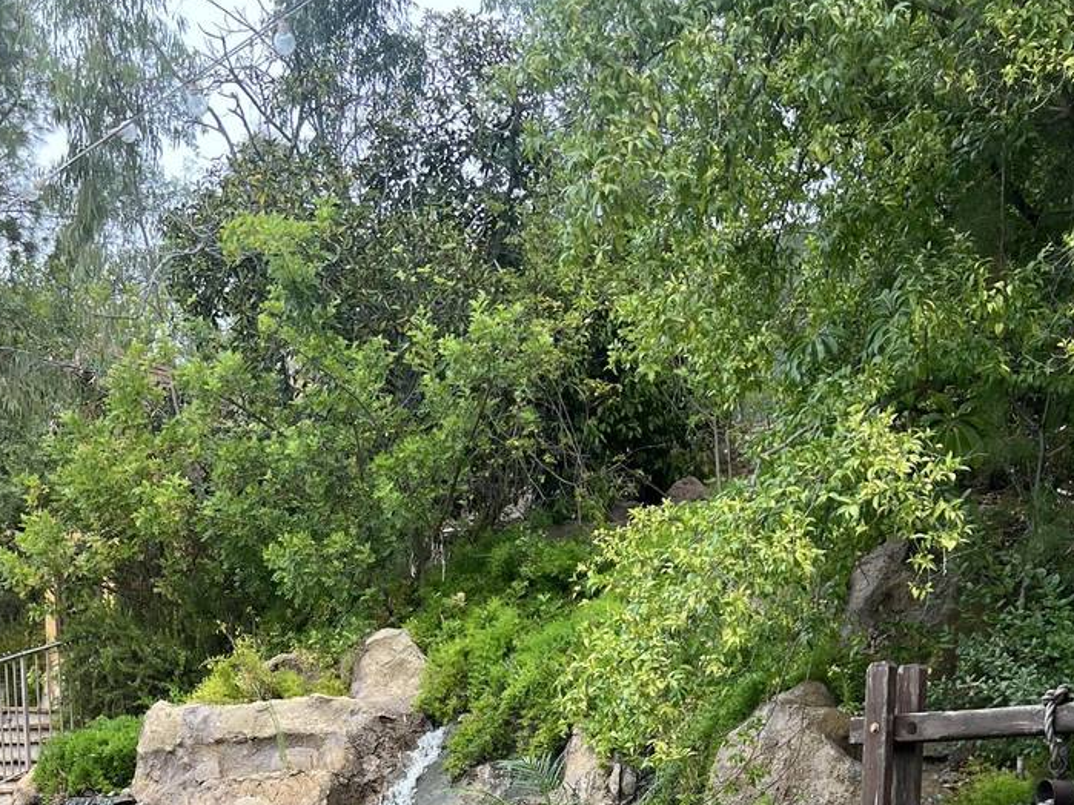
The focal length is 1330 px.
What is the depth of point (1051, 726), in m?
3.779
